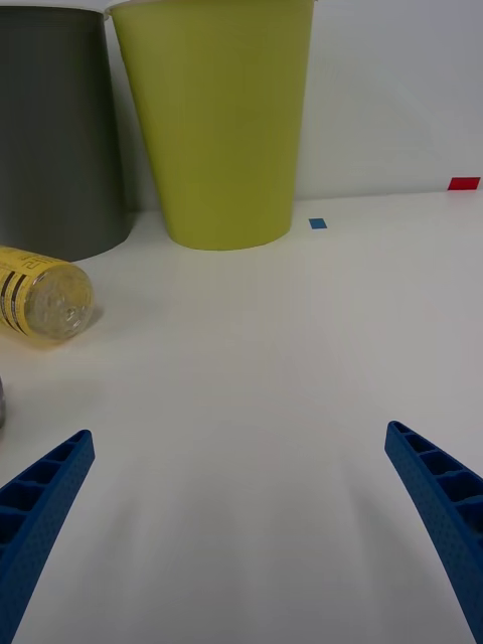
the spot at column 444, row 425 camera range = 22.5 cm
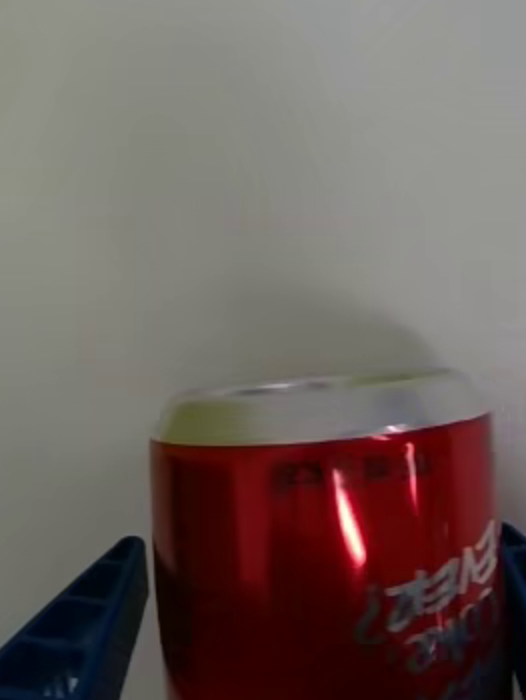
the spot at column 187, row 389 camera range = 15.8 cm
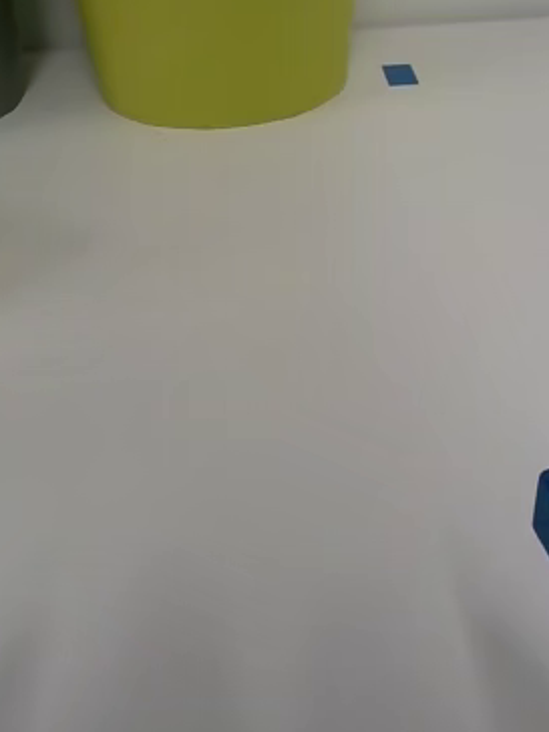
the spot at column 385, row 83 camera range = 47.9 cm
